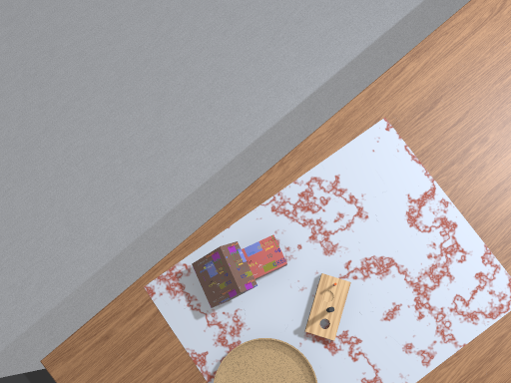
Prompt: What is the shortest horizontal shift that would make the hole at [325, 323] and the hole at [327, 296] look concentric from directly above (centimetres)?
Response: 5.0 cm

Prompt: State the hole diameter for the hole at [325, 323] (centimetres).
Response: 1.8 cm

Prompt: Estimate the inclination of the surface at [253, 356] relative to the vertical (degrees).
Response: 89°

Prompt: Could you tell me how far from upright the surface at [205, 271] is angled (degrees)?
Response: 48°

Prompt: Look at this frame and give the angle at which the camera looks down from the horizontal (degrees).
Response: 79°

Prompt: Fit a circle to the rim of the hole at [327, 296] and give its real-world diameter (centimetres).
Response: 2.1 cm

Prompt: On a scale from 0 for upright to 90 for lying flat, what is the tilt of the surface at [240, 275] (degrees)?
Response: 43°

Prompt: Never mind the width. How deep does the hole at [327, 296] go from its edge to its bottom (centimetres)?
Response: 0.4 cm

